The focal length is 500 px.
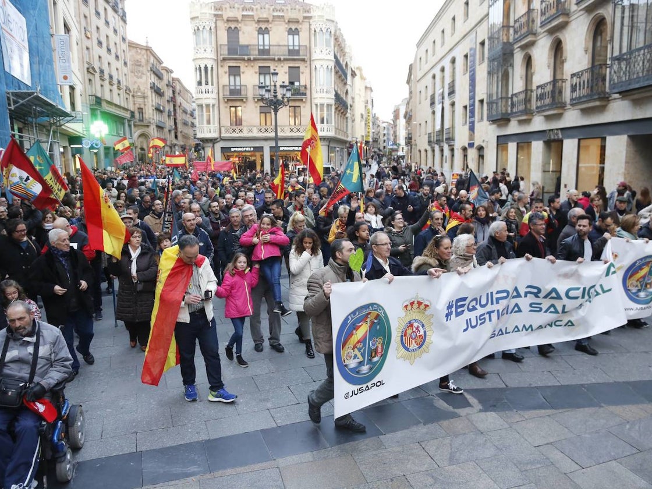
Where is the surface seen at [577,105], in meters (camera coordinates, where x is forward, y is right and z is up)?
(17.53, 8.87, 4.89)

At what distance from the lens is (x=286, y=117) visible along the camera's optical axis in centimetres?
4572

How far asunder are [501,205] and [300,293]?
9851mm

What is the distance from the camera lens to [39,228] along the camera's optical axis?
895cm

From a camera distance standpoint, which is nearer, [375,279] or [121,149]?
[375,279]

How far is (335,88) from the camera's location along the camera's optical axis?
47.6 meters

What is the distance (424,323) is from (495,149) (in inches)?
937

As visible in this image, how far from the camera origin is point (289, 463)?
4030 mm

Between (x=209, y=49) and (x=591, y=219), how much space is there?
42499 mm

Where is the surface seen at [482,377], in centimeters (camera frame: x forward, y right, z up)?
(550, 173, -147)

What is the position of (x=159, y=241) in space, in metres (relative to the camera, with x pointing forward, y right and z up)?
(6.61, -2.19, 0.04)

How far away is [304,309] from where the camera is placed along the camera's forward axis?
429cm

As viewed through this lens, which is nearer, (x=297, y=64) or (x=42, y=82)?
(x=42, y=82)

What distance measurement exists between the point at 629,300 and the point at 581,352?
1008 millimetres

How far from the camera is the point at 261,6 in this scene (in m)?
43.9

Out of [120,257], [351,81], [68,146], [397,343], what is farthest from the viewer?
[351,81]

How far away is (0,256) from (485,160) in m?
25.6

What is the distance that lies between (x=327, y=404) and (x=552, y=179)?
1917 centimetres

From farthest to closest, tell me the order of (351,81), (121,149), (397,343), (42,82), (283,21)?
1. (351,81)
2. (283,21)
3. (121,149)
4. (42,82)
5. (397,343)

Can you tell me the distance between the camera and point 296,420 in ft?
15.4

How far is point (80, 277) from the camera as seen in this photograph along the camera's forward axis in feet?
19.7

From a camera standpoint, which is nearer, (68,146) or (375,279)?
(375,279)

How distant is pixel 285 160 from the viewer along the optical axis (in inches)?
1849
